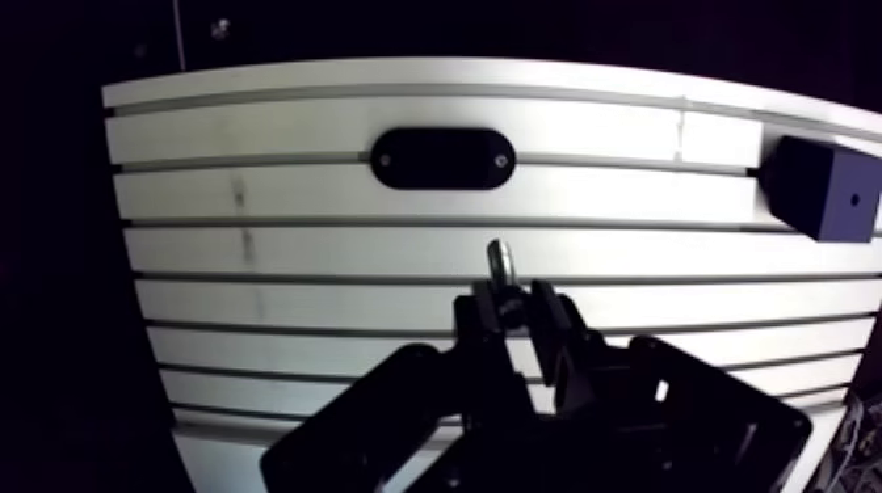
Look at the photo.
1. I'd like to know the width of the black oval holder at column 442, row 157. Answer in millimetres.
Around 44 millimetres
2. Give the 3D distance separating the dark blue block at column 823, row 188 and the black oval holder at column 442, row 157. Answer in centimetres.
Around 30.0 centimetres
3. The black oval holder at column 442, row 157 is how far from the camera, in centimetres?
Around 35.1 centimetres
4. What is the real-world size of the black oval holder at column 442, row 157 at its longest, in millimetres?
Around 105 millimetres
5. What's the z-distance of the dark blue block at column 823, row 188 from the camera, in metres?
Around 0.294 metres
